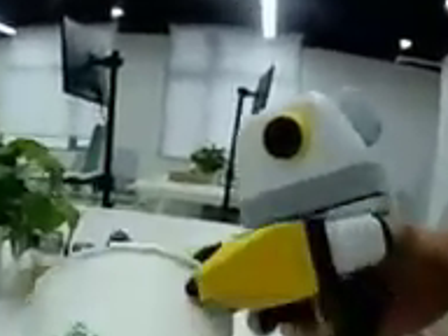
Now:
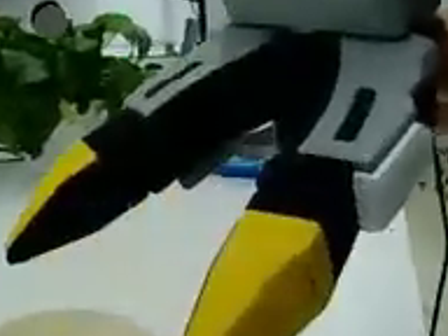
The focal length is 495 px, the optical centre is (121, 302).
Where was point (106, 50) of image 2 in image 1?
[18, 176]
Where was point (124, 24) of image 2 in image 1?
[41, 153]
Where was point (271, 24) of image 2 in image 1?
moved
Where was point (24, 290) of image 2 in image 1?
out of view
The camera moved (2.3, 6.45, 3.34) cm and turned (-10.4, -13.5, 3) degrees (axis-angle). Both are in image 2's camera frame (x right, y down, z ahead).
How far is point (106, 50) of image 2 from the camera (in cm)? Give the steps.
Match in image 1: (18, 176)
Lens distortion: too large to triangulate
Estimated depth ≈ 75.5 cm
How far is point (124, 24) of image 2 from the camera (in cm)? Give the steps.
Match in image 1: (41, 153)
Lens distortion: too large to triangulate
Estimated depth ≈ 73.6 cm
